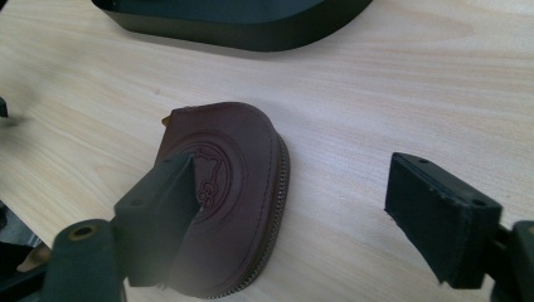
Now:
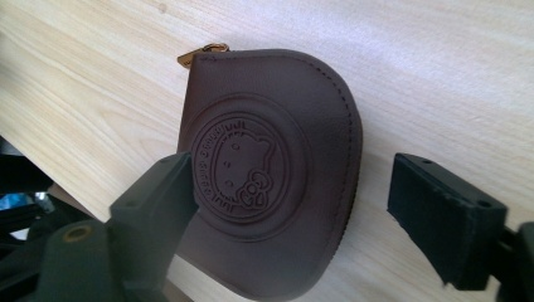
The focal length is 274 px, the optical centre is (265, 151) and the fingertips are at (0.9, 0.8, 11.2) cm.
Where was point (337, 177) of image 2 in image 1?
[263, 178]
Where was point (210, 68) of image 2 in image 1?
[182, 117]
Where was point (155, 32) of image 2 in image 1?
[149, 106]
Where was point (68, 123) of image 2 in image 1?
[64, 179]
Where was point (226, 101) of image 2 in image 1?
[190, 136]
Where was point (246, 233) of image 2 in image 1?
[197, 230]
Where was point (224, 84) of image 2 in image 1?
[190, 126]
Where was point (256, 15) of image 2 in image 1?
[220, 91]
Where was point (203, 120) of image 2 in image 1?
[172, 150]
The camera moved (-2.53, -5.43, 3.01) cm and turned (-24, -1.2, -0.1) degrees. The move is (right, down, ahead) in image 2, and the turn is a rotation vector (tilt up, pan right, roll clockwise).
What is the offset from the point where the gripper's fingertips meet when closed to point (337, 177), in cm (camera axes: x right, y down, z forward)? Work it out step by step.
Same point in image 1: (263, 178)
Lens distortion: small
Corrected for the turn = (263, 178) rotated by (24, 1.2, 0.1) degrees = (269, 60)
Shift in y = 60 - 177 = -117 px
Pixels from centre = 60 - 151 = -91 px
Depth = (focal length * move down - pixels from centre * move ahead) / shift = (274 * (-5.43) - (-91) * 3.01) / (-117) = (-1487.82 - (-273.91)) / (-117) = -1213.91 / (-117) = 10.4 cm
Right of the camera = (x - centre x) * depth / focal length = (337 - 265) * 10.4 / 274 = 2.7 cm
Down from the camera = (y - centre y) * depth / focal length = (177 - 151) * 10.4 / 274 = 1.0 cm
From the fingertips = (right, down, depth) - fingertips = (2.7, 1.0, 10.4) - (0.9, 0.8, 11.2) = (1.8, 0.2, -0.8) cm
Between the fingers? yes
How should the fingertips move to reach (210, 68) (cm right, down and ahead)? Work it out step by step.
Same point in image 1: (182, 117)
Lens distortion: small
Corrected for the turn = (182, 117) rotated by (24, 1.2, 0.1) degrees = (176, -14)
Shift in y = -14 - 68 = -82 px
Pixels from centre = -14 - 151 = -165 px
Depth = (focal length * move down - pixels from centre * move ahead) / shift = (274 * (-5.43) - (-165) * 3.01) / (-82) = (-1487.82 - (-496.65)) / (-82) = -991.17 / (-82) = 12.1 cm
Right of the camera = (x - centre x) * depth / focal length = (210 - 265) * 12.1 / 274 = -2.4 cm
Down from the camera = (y - centre y) * depth / focal length = (68 - 151) * 12.1 / 274 = -3.7 cm
From the fingertips = (right, down, depth) - fingertips = (-2.4, -3.7, 12.1) - (0.9, 0.8, 11.2) = (-3.3, -4.5, 0.9) cm
Between the fingers? no
